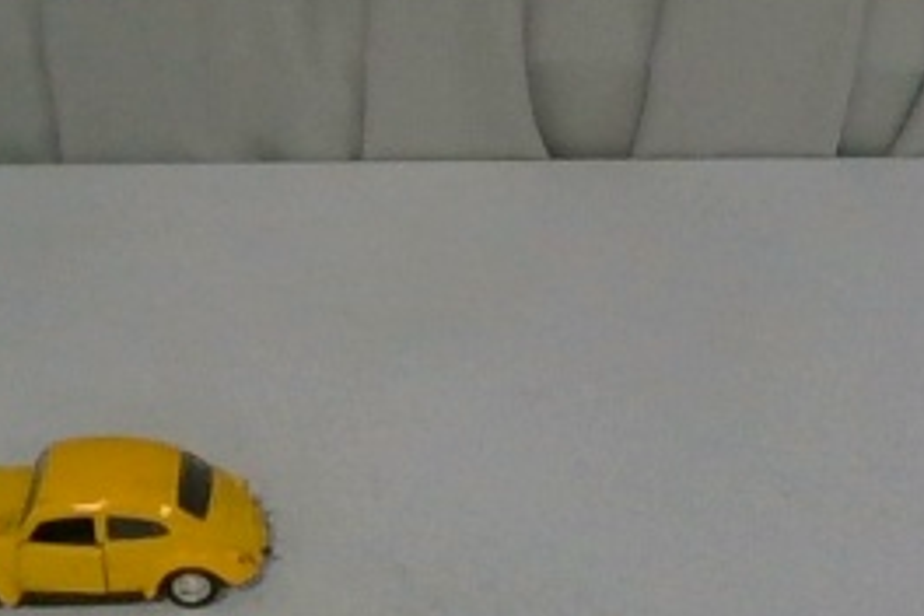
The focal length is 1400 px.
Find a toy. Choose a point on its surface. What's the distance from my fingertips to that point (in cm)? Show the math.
Where the fingertips would meet: at (457, 501), depth ≈ 10.0 cm
Toy: at (117, 519), depth ≈ 39.5 cm
Forward = object depth - fingertip depth = 39.5 - 10.0 = 29.5 cm
Right of the fingertips ≈ -7.3 cm
Down from the fingertips ≈ 7.2 cm
Total distance = √(forward² + right² + down²) = √(29.5² + (-7.3)² + 7.2²) = 31.2 cm
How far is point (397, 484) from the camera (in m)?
0.48
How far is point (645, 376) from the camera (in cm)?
54.4
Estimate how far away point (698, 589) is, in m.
0.44
